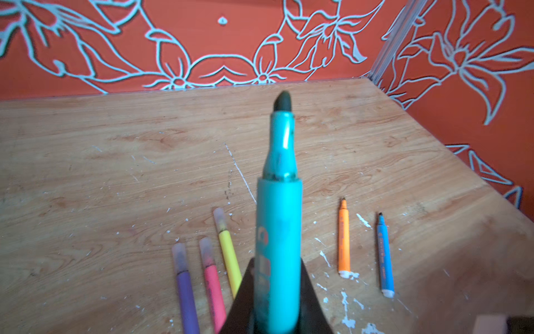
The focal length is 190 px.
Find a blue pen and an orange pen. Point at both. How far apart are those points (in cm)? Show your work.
Blue pen: pixel (386, 257), depth ≈ 28.5 cm
Orange pen: pixel (343, 240), depth ≈ 29.2 cm
Gap in the image plane ≈ 6.6 cm
Depth gap = 29.2 − 28.5 = 0.7 cm
Straight-line distance = √(gap in the image plane² + depth gap²) = √(6.6² + 0.7²) = 6.6 cm
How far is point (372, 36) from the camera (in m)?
0.614
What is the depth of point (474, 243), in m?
0.340
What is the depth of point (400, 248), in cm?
31.2
